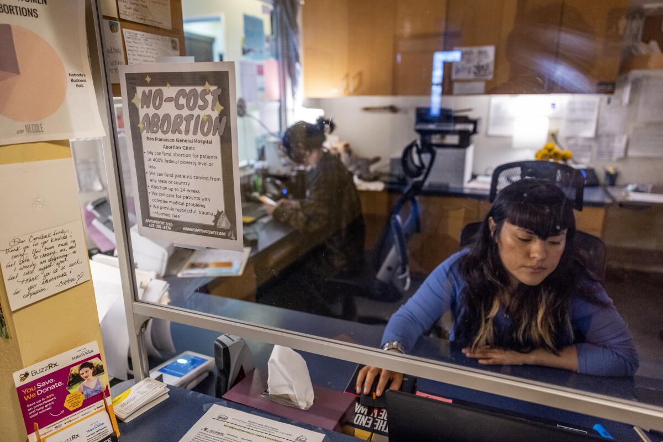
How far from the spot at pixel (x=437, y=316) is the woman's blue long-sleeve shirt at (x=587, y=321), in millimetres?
367 mm
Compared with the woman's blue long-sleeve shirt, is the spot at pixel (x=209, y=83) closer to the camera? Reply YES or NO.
YES
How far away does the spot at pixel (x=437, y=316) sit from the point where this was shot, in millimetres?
1383 mm
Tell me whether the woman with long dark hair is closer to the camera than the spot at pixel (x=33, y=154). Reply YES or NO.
NO
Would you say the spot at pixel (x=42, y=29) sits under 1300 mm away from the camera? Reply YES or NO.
YES
